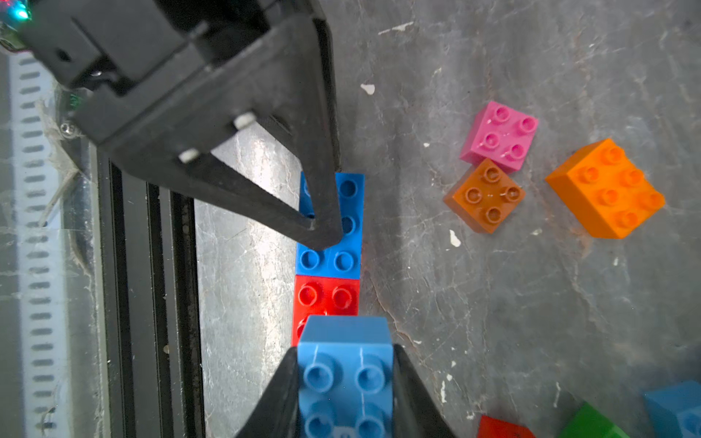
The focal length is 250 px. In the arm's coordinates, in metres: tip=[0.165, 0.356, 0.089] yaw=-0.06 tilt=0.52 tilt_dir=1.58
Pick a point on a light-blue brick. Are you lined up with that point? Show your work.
Light-blue brick: pixel (345, 364)
Spot straight below the gripper: (345, 358)
Gap right in the image ≈ 0.001 m
Gap up in the image ≈ 0.005 m (measured in the arm's xy plane; from this camera angle, the point appears below the landing spot)
Image right, in the arm's axes = (cos(yaw), sin(yaw)) = (cos(-0.06), sin(-0.06)) = (0.998, -0.060)
Image up, in the arm's axes = (-sin(yaw), cos(yaw)) = (0.060, 0.998)
Move = gap right × image right + gap up × image up = 0.001 × (0.998, -0.060) + 0.005 × (0.060, 0.998) = (0.001, 0.005) m
Goal = tip + move = (0.165, 0.356) + (0.001, 0.005) = (0.166, 0.361) m
Length of the move = √(0.001² + 0.005²) = 0.005 m
Lined up (within 0.02 m)? 0.005 < 0.02, so yes
